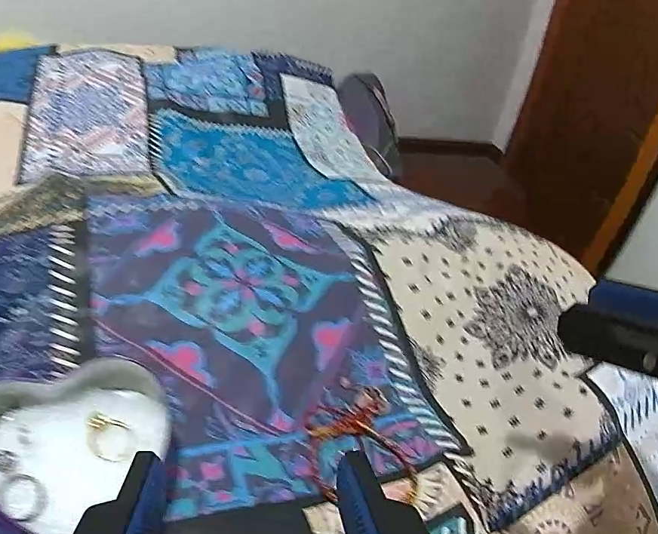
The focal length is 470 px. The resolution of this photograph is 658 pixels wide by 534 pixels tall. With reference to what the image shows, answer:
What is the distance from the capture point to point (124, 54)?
66.1 centimetres

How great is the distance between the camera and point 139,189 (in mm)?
380

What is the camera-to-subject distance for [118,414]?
0.183 metres

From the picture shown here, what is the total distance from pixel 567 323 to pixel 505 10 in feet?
6.859

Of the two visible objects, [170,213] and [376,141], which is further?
[376,141]

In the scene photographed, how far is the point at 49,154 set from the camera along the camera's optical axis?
49.0 cm

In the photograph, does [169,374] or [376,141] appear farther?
[376,141]

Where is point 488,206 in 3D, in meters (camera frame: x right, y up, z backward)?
(0.678, 0.273, -1.884)

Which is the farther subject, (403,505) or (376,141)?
(376,141)

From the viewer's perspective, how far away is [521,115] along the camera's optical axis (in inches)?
80.24

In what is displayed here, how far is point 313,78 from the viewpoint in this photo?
0.791 metres

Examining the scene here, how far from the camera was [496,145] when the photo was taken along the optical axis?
2.226 metres

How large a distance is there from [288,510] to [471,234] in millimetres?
299

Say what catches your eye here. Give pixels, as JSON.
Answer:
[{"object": "gold ring", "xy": [109, 439]}, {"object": "red-and-gold thread bracelet", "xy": [357, 424]}]

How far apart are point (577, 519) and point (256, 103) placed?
68.1 centimetres

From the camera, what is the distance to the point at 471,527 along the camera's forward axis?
20.3cm

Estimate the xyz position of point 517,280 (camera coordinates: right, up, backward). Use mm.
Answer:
(155, -6, -360)

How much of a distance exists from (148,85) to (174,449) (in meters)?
0.591
